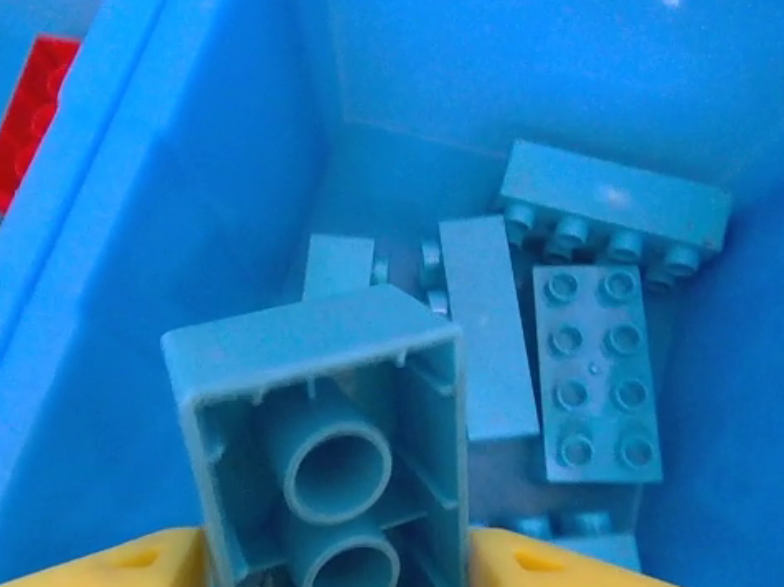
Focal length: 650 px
### A box must be placed so both the red lego at <33, 103> and the light blue lego at <321, 404> are to its left in the image. Which one should it sit just beside, the red lego at <33, 103> or the light blue lego at <321, 404>?
the light blue lego

### If the light blue lego at <321, 404> stays put and the red lego at <33, 103> is nudged sideways toward it, is the red lego at <33, 103> nudged right or left?
right

### Starting at the camera, which would the arm touch after the longer straight move, the red lego at <33, 103> or the light blue lego at <321, 404>?
the red lego

### To make the red lego at <33, 103> as far from the camera as the light blue lego at <321, 404>, which way would the red lego at <33, 103> need to move, toward the camera or away from the camera?
toward the camera

### If you pan a magnifier upward starting at the photo's bottom edge, which of the red lego at <33, 103> or the light blue lego at <321, 404> does it pass over first?
the light blue lego

